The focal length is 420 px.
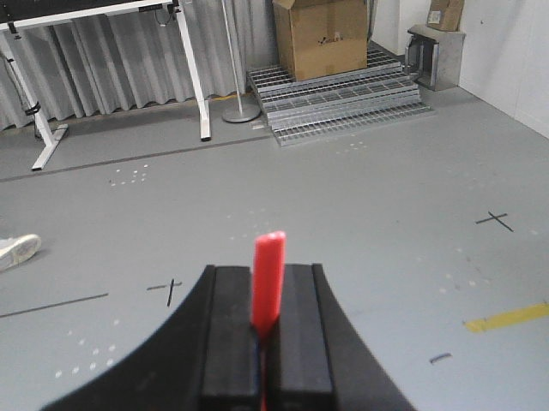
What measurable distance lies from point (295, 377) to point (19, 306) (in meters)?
1.79

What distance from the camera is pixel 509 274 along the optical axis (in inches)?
55.57

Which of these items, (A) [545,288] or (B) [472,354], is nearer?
(B) [472,354]

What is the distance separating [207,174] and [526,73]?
1727 mm

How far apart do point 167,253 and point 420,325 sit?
3.204 feet

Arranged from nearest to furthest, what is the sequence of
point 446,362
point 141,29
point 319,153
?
point 446,362 → point 319,153 → point 141,29

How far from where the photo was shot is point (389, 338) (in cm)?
126.1

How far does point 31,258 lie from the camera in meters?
1.80

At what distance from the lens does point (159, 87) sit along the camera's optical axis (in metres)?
3.04

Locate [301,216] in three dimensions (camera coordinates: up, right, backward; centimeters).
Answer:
(-12.7, 15.7, -181.7)

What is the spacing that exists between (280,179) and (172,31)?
146.4 centimetres

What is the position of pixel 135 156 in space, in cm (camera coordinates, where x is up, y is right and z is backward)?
(18.2, -77.1, -251.4)

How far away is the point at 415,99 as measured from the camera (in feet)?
8.55

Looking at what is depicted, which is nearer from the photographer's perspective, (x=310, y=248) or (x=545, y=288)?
(x=545, y=288)

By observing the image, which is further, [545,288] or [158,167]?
[158,167]

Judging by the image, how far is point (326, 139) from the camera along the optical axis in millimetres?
2390

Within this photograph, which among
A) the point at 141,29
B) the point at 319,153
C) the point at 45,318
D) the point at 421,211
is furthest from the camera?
the point at 141,29

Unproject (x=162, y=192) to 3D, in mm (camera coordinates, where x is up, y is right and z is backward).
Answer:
(-27, -515, -2125)

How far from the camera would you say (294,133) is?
2486 millimetres

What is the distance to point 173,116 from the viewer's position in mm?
2959

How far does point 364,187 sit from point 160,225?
93.5 cm

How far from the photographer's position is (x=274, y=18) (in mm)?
3030

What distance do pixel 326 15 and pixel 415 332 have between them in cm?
188.3
